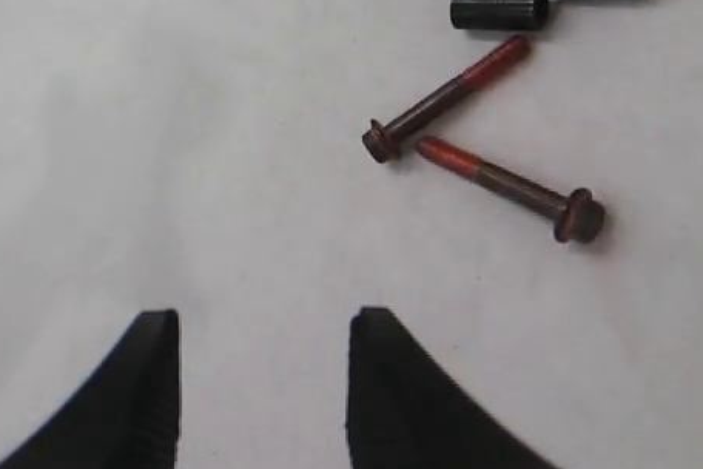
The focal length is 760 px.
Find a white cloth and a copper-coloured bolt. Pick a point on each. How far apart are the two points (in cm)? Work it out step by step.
White cloth: pixel (128, 33), depth ≈ 44.4 cm
Copper-coloured bolt: pixel (384, 141), depth ≈ 31.1 cm
Offset across the image ≈ 14.1 cm
Depth offset = 44.4 − 31.1 = 13.3 cm
Straight-line distance = √(offset across the image² + depth offset²) = √(14.1² + 13.3²) = 19.4 cm
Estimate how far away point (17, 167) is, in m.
0.467
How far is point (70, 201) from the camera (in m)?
0.430
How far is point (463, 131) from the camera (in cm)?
30.8
